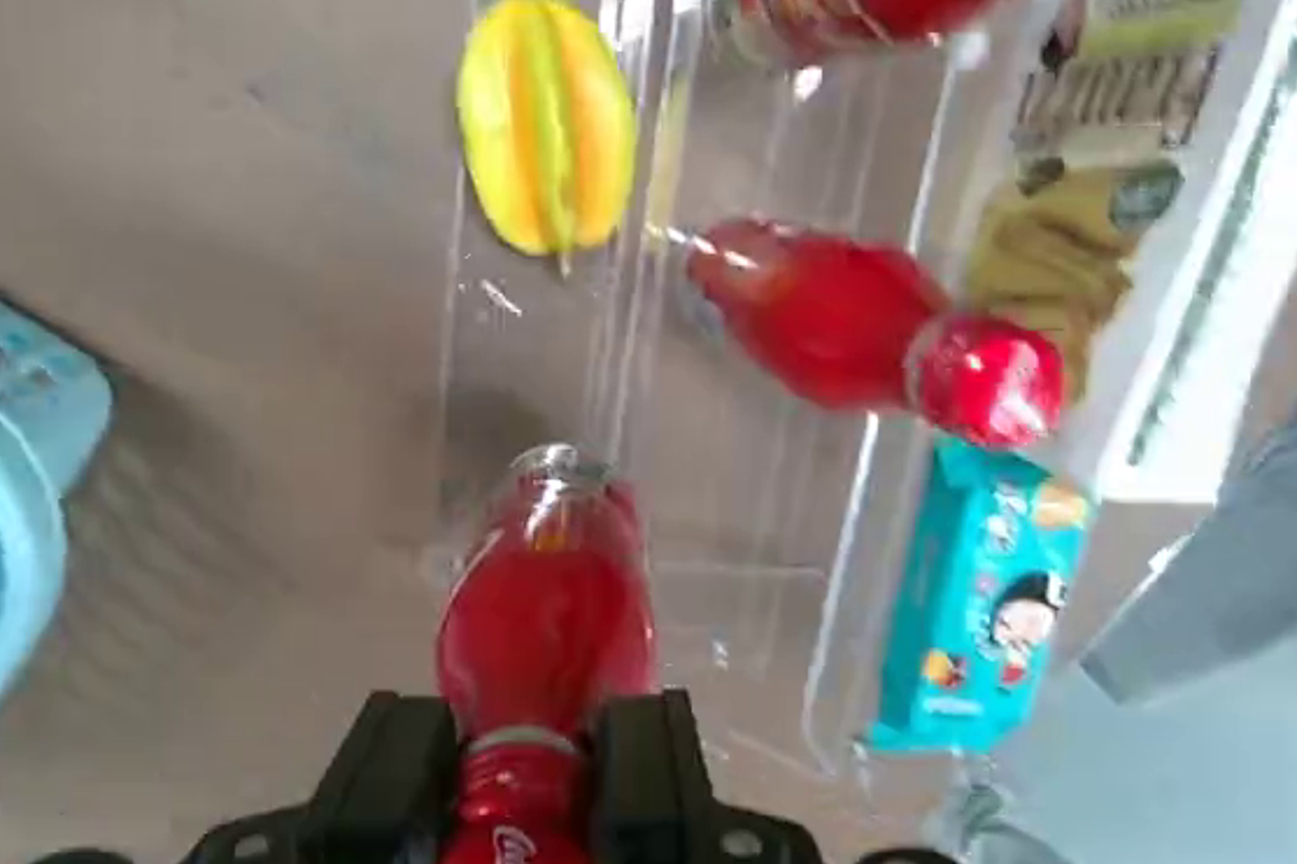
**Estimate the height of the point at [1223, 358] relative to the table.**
about 25.4 cm

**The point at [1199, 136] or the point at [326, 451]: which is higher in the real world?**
the point at [1199, 136]

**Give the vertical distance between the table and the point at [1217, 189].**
about 24.9 cm

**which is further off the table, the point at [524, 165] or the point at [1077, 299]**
the point at [1077, 299]

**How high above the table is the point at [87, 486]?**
about 0.0 cm

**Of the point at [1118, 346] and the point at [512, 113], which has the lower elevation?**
the point at [512, 113]

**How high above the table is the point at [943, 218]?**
about 15.6 cm

